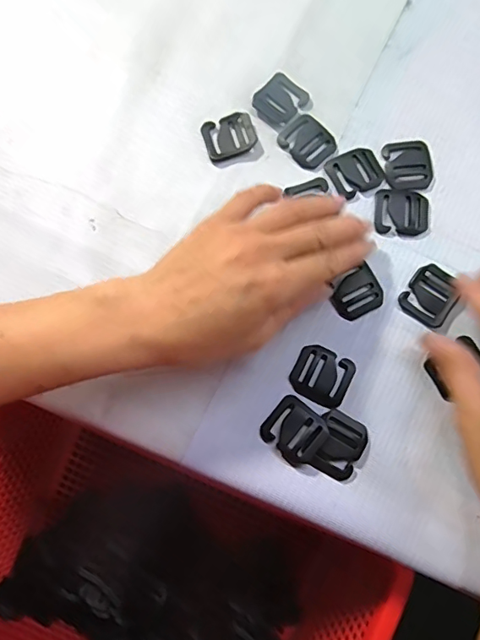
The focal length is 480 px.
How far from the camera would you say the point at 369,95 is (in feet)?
1.113

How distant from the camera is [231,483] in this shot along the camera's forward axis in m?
0.282

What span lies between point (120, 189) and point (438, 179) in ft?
0.704

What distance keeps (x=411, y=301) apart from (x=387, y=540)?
0.470ft

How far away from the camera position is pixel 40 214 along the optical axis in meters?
0.323

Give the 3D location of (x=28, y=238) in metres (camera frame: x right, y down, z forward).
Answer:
(-0.142, -0.055, 0.321)

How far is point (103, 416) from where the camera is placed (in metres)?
0.288

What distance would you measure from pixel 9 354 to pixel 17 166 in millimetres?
160

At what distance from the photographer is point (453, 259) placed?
310mm

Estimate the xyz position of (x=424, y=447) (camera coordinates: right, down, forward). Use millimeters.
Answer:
(110, 76, 286)

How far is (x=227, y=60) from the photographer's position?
1.134 feet

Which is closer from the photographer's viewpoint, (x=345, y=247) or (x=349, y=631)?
(x=345, y=247)

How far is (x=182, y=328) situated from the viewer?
24.3cm

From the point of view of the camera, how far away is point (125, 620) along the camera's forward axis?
1.302 ft

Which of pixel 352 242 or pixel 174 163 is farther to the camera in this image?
pixel 174 163

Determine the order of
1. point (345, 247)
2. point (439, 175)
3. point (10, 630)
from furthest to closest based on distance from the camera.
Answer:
point (10, 630) > point (439, 175) > point (345, 247)

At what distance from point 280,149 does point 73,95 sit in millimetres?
150

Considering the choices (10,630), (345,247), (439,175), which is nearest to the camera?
(345,247)

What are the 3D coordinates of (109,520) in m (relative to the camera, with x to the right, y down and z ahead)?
(-0.112, 0.172, 0.412)

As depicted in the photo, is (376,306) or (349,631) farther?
(349,631)

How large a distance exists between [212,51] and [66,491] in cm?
37.8

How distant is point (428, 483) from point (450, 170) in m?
0.203

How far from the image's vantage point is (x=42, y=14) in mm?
342
